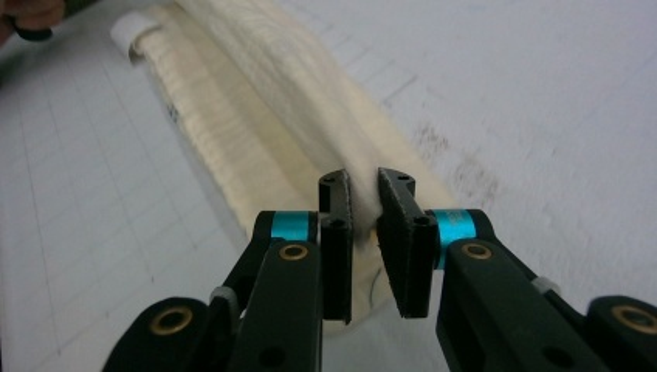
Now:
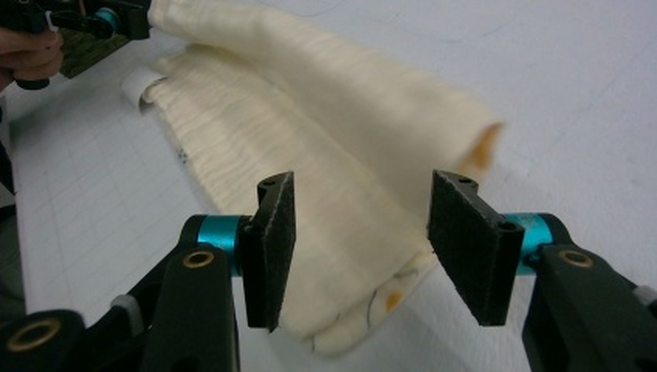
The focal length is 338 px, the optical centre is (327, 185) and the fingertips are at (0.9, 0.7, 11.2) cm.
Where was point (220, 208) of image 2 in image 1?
[213, 170]
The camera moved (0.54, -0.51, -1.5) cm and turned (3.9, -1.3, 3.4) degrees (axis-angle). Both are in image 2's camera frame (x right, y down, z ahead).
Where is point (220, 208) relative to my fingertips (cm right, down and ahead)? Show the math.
Match in image 1: (213, 170)
Lens distortion: small
With the camera's turn undone = (213, 170) rotated by (-3.9, 1.3, -3.4) degrees = (221, 200)
Shift in y = 200 − 208 = -8 px, too small to triangulate
Depth ≈ 19.6 cm
Right of the camera = (x − centre x) × depth / focal length = (220 − 327) × 19.6 / 338 = -6.2 cm
Down from the camera = (y − centre y) × depth / focal length = (208 − 185) × 19.6 / 338 = 1.3 cm
Offset = (right, down, depth) − fingertips = (-6.2, 1.3, 19.6) − (0.9, 0.7, 11.2) = (-7.1, 0.6, 8.4) cm
If I closed now, would that point be between the fingertips? no
